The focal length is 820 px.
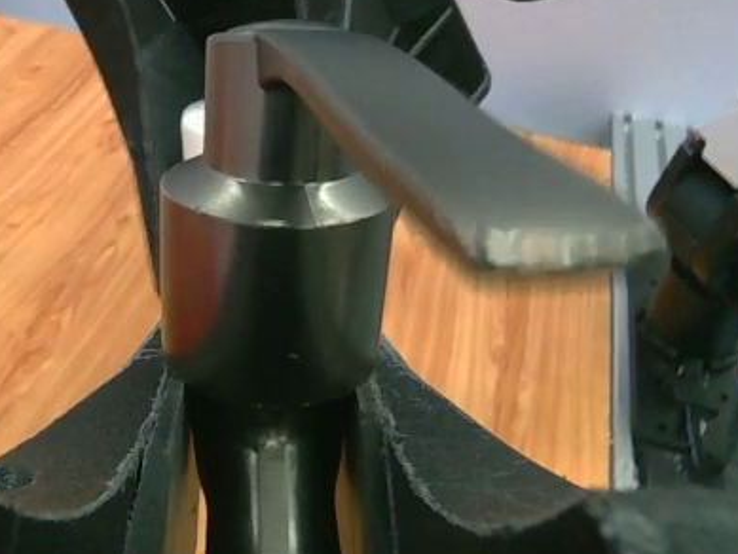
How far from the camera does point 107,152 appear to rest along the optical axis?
0.679 m

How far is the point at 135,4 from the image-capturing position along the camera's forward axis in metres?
0.208

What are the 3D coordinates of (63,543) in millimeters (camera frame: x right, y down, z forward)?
(-16, 14, 43)

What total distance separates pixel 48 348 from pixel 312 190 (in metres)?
0.467

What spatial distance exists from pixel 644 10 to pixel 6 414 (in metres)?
0.634

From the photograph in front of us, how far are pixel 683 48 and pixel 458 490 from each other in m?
0.787

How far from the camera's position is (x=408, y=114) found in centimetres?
7.3

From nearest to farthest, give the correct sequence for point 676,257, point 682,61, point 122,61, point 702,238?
1. point 122,61
2. point 702,238
3. point 676,257
4. point 682,61

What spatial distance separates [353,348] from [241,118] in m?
0.032

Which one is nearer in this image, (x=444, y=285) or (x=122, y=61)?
(x=122, y=61)

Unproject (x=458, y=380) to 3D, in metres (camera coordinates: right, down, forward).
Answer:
(0.056, 0.067, 0.550)

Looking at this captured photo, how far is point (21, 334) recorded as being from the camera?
519 mm

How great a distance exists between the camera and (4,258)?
568mm

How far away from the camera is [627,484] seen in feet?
1.669

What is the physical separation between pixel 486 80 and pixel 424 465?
0.163 meters

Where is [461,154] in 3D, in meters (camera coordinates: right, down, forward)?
(0.007, -0.010, 0.068)

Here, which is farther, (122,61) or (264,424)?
(122,61)

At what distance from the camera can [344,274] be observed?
0.321 feet

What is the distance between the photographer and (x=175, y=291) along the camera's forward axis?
0.101 meters

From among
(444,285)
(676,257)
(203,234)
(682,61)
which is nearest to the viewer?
(203,234)

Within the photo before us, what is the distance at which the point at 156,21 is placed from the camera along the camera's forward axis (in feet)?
0.694

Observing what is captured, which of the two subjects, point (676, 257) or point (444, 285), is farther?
point (444, 285)
